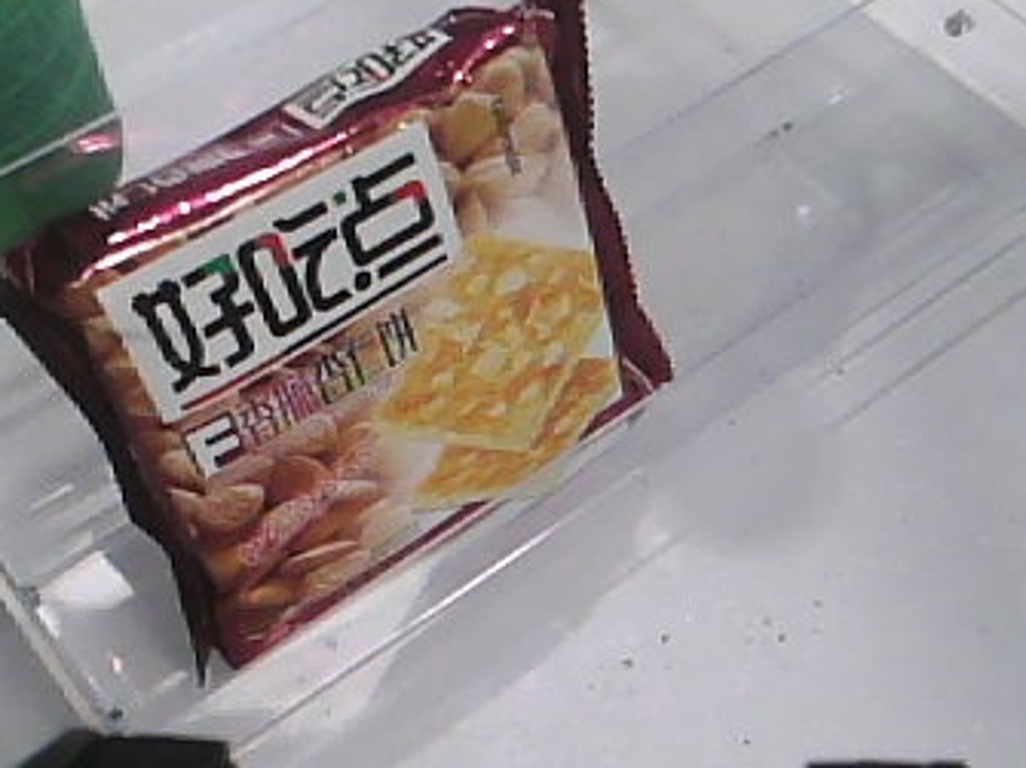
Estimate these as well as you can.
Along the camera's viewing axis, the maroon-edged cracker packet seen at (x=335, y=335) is 0.335 m out.
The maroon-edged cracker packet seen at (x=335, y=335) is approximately 0.133 m in width.
